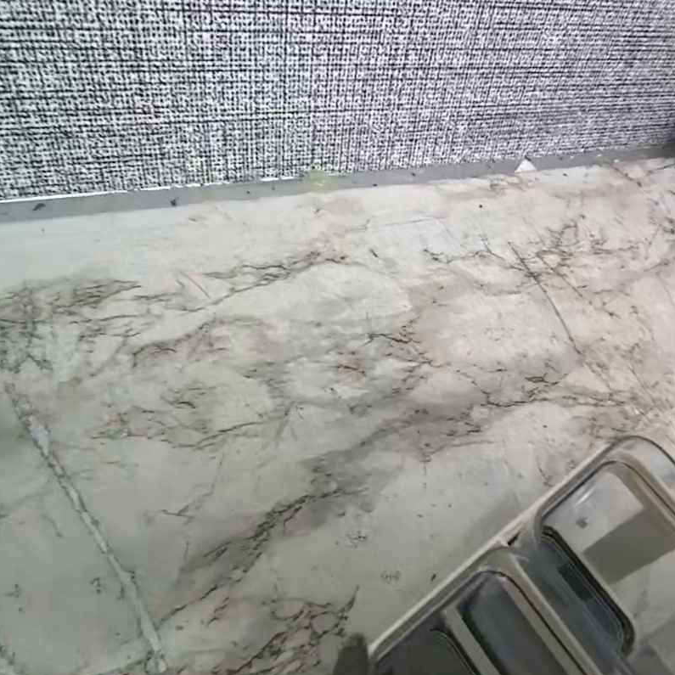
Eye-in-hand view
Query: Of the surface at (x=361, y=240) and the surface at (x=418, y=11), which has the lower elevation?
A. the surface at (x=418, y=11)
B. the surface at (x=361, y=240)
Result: B
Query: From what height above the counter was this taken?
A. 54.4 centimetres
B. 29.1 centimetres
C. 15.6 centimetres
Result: B
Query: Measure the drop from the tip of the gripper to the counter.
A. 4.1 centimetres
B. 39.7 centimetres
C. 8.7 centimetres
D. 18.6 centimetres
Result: D
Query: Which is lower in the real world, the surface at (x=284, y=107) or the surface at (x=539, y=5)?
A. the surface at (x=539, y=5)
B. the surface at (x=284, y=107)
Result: B
